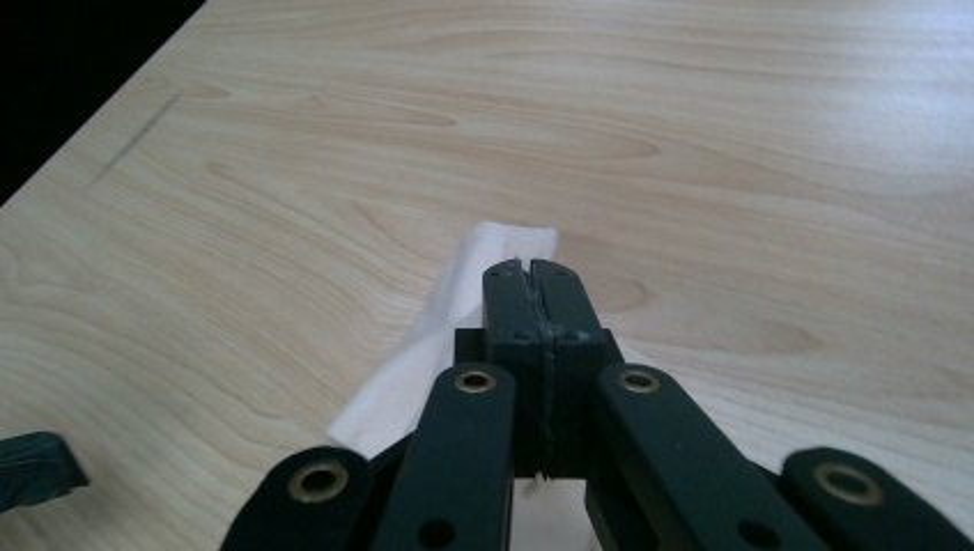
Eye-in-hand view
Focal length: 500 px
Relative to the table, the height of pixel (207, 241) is 0 cm.
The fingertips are 6 cm off the table.
